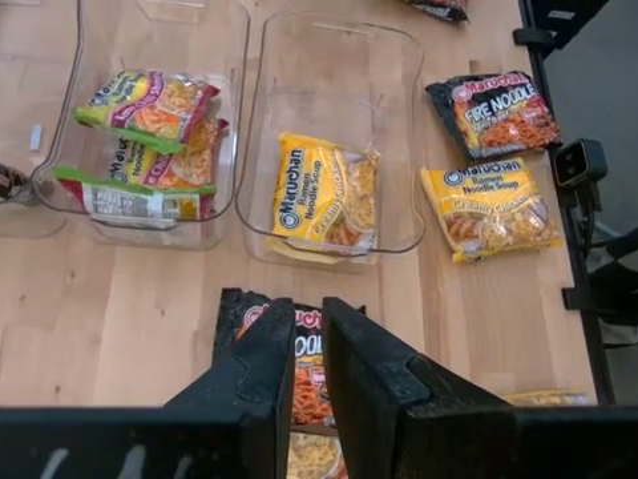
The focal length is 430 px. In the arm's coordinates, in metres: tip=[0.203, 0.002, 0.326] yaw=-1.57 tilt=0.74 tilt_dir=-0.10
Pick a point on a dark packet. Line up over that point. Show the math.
Dark packet: pixel (307, 359)
Spot straight below the gripper: (256, 395)
Error right in the image: about 0.045 m
Error up in the image: about 0.029 m
Image right, in the arm's axes = (cos(yaw), sin(yaw)) = (cos(-1.57), sin(-1.57)) = (0.001, -1.000)
Image up, in the arm's axes = (-sin(yaw), cos(yaw)) = (1.000, 0.001)
Move = error right * image right + error up * image up = 0.045 * (0.001, -1.000) + 0.029 * (1.000, 0.001) = (0.029, -0.045) m
Goal = tip + move = (0.203, 0.002) + (0.029, -0.045) = (0.232, -0.043) m
Distance to move = sqrt(0.029^2 + (-0.045)^2) = 0.054 m
Already lined up (within 0.02 m)? 0.054 >= 0.02, so no
